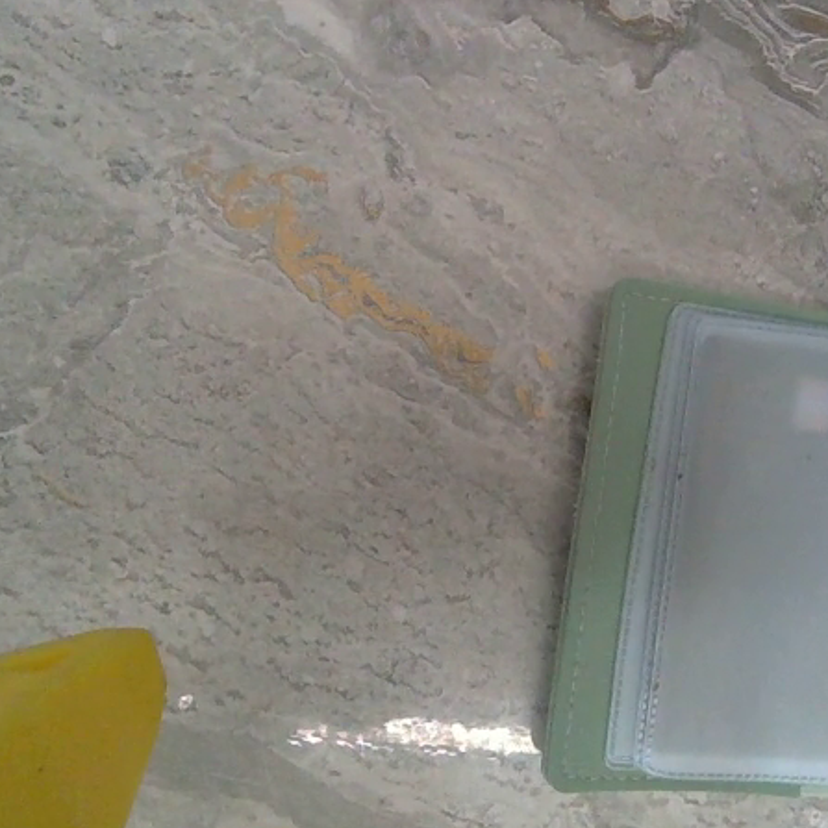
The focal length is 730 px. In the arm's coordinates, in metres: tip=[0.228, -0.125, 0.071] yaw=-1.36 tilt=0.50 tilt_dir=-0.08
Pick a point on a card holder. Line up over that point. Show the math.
Card holder: at (764, 545)
Going straight down, the gripper lands at: (480, 576)
Error right in the picture ≈ 0.059 m
Error up in the picture ≈ 0.006 m
Picture right, in the arm's axes = (cos(yaw), sin(yaw)) = (cos(-1.36), sin(-1.36)) = (0.209, -0.978)
Picture up, in the arm's axes = (-sin(yaw), cos(yaw)) = (0.978, 0.209)
Move = error right × picture right + error up × picture up = 0.059 × (0.209, -0.978) + 0.006 × (0.978, 0.209) = (0.018, -0.056) m
Goal = tip + move = (0.228, -0.125) + (0.018, -0.056) = (0.246, -0.181) m
Length of the move = √(0.018² + (-0.056)²) = 0.059 m
Lined up before moving (within 0.02 m)? 0.059 ≥ 0.02, so no
